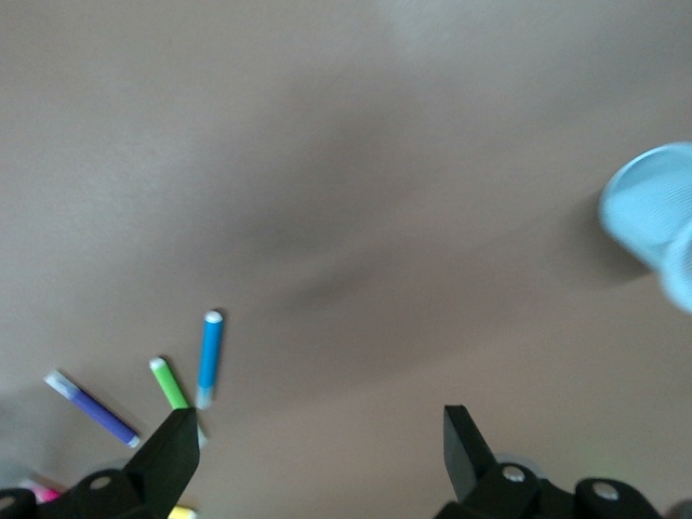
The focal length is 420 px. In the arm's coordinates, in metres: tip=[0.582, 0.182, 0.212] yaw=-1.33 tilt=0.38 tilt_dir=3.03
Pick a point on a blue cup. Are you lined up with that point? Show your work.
Blue cup: at (647, 197)
Going straight down, the gripper lands at: (368, 215)
Error right in the picture ≈ 0.196 m
Error up in the picture ≈ 0.036 m
Picture right, in the arm's axes = (cos(yaw), sin(yaw)) = (cos(-1.33), sin(-1.33)) = (0.238, -0.971)
Picture up, in the arm's axes = (-sin(yaw), cos(yaw)) = (0.971, 0.238)
Move = error right × picture right + error up × picture up = 0.196 × (0.238, -0.971) + 0.036 × (0.971, 0.238) = (0.082, -0.182) m
Goal = tip + move = (0.582, 0.182) + (0.082, -0.182) = (0.664, 0.000) m
Distance to move = √(0.082² + (-0.182)²) = 0.200 m
Lined up (within 0.02 m)? 0.200 ≥ 0.02, so no
